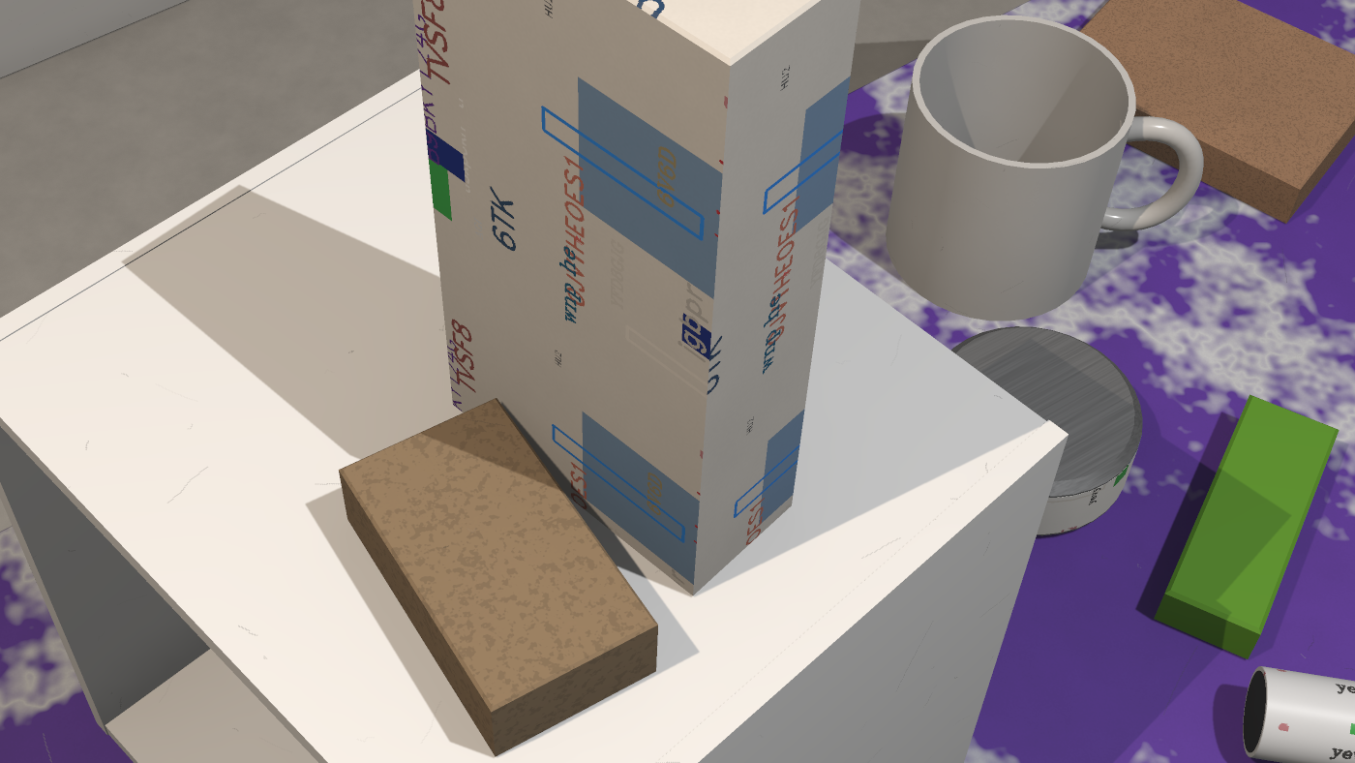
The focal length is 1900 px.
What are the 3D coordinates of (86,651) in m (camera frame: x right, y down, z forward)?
(-0.201, 0.092, 0.645)

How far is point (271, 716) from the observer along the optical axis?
0.69 meters

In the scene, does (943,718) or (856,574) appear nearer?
(856,574)

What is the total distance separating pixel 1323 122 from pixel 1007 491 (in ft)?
1.46

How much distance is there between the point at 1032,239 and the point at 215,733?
376 millimetres

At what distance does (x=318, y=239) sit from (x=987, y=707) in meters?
0.31

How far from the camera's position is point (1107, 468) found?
732mm

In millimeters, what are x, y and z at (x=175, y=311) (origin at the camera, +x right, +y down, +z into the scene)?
(-142, -20, 537)

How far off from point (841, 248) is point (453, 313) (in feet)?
1.27

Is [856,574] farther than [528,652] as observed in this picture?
Yes

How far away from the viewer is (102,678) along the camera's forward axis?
0.66 meters

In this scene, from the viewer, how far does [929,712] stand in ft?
1.94

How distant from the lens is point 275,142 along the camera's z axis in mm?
2101

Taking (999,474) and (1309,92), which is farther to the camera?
(1309,92)

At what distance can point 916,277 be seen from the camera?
0.82m

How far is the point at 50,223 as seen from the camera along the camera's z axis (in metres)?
2.02

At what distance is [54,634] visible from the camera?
0.71 metres
